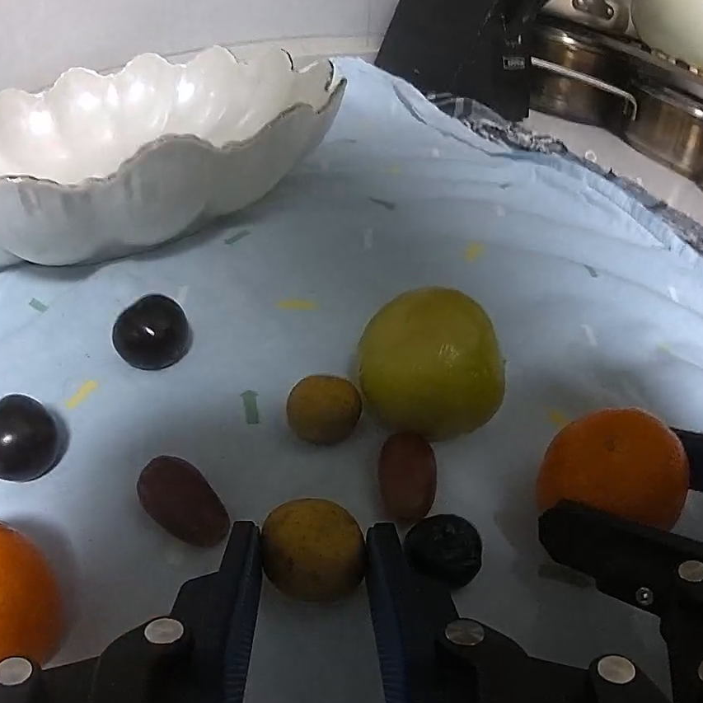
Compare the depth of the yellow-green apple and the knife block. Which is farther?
Looks like the knife block.
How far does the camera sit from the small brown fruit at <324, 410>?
Roughly 6.1 inches from the viewpoint.
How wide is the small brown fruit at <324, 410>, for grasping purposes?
roughly 0.9 inches
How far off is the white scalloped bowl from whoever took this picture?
About 7.3 inches.
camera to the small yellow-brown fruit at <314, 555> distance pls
4.5 inches, roughly.
